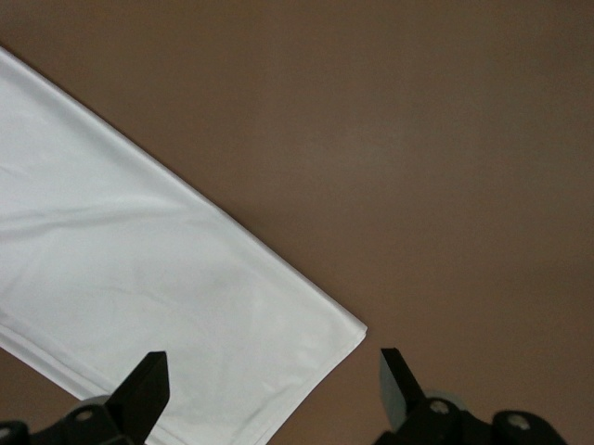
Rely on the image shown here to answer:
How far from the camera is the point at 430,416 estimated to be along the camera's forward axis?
0.10 metres

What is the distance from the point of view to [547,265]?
41.6cm

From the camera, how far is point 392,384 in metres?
0.13

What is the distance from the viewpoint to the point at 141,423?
0.12m

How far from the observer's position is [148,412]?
0.423ft

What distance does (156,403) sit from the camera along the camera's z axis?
0.445 feet

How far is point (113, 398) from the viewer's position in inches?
4.48

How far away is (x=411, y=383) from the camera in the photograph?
119 millimetres

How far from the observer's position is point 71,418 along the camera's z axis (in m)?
0.10
